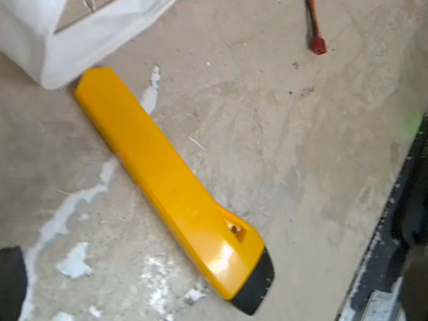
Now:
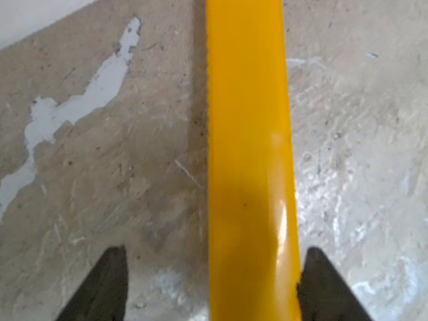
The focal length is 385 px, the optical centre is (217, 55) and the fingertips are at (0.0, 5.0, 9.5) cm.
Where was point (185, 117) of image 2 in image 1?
[189, 113]
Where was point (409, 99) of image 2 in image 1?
[278, 90]
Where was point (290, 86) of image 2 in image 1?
[231, 91]
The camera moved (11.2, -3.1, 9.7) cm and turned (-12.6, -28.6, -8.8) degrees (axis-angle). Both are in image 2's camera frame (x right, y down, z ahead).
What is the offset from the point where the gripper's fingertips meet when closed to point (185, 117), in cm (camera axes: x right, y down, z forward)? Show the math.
In image 1: (189, 113)
Lens distortion: small
Without the rotation = (189, 113) rotated by (12.6, 28.6, 8.8) degrees = (389, 38)
Shift in x = 389 - 185 = 204 px
Pixels from centre = 389 - 217 = 172 px
Depth = (focal length × move right - pixels from centre × move ahead) / shift = (385 × 11.2 - 172 × 9.7) / 204 = (4312 - 1668.4) / 204 = 2643.6 / 204 = 13.0 cm
Right of the camera ≈ -1.1 cm
Down from the camera ≈ 1.9 cm
From the fingertips = (right, down, depth) - fingertips = (-1.1, 1.9, 13.0) - (0.0, 5.0, 9.5) = (-1.1, -3.1, 3.5) cm
Would closing now pinch that exact spot? no
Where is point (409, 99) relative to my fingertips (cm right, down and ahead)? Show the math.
In image 1: (278, 90)
Lens distortion: small
Without the rotation = (278, 90) rotated by (12.6, 28.6, 8.8) degrees = (513, 30)
Shift in x = 513 - 409 = 104 px
Pixels from centre = 513 - 217 = 296 px
Depth = (focal length × move right - pixels from centre × move ahead) / shift = (385 × 11.2 - 296 × 9.7) / 104 = (4312 - 2871.2) / 104 = 1440.8 / 104 = 13.9 cm
Right of the camera = (x - centre x) × depth / focal length = (409 - 217) × 13.9 / 385 = 6.9 cm
Down from the camera = (y - centre y) × depth / focal length = (99 - 55) × 13.9 / 385 = 1.6 cm
From the fingertips = (right, down, depth) - fingertips = (6.9, 1.6, 13.9) - (0.0, 5.0, 9.5) = (6.9, -3.4, 4.4) cm
Would closing now pinch that exact spot? no
